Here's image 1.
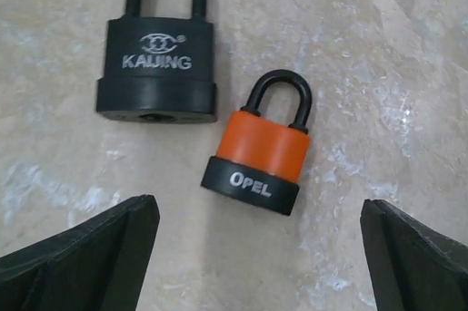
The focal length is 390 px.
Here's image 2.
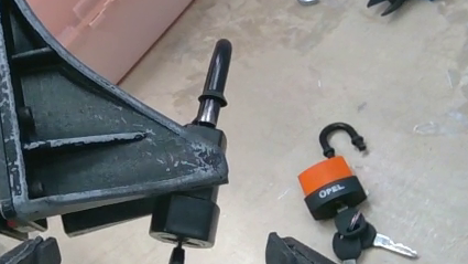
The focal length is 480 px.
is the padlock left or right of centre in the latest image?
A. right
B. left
A.
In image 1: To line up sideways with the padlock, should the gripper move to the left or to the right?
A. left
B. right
A.
